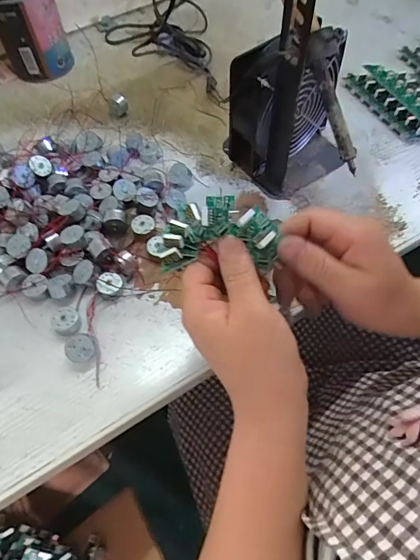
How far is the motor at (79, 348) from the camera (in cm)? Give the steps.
Opposite edges: (64, 348), (97, 348)
True size ≈ 2.8 cm
Size in pixels = 97 − 64 = 33 px
Focal length ≈ 410 px
Depth = focal length × true size ÷ size in pixels = 410 × 2.8 ÷ 33 = 34.8 cm
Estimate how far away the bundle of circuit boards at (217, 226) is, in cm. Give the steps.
Opposite edges: (163, 231), (280, 235)
True size ≈ 7.8 cm
Size in pixels = √((280 − 163)² + (235 − 231)²) = 117 px
Depth = focal length × true size ÷ size in pixels = 410 × 7.8 ÷ 117 = 27.3 cm
